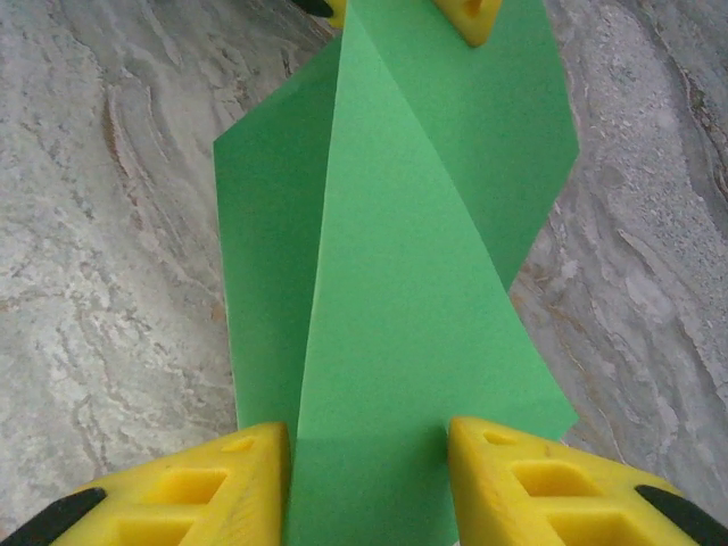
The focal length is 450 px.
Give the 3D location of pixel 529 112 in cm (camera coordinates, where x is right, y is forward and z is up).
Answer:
(4.9, 13.1, 4.8)

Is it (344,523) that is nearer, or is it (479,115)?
(344,523)

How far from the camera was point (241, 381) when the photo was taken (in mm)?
105

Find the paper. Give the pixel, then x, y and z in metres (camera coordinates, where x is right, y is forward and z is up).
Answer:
(398, 283), at (0.006, 0.085, -0.002)

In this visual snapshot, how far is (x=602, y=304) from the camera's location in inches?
6.23

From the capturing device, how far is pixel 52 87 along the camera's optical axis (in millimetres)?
117

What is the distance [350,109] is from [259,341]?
54mm

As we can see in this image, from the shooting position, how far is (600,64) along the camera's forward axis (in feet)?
0.655

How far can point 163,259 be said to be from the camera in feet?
0.372

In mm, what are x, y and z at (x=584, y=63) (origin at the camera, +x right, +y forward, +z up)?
(97, 196, 94)

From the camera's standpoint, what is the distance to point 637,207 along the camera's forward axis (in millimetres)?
180

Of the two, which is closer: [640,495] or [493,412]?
[640,495]

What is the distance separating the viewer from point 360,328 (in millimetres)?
82

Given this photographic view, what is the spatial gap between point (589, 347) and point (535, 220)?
0.049 metres

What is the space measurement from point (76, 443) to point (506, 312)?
9.9 cm

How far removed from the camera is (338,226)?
0.080 metres

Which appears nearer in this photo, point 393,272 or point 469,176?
point 393,272

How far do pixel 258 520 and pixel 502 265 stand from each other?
0.089 metres
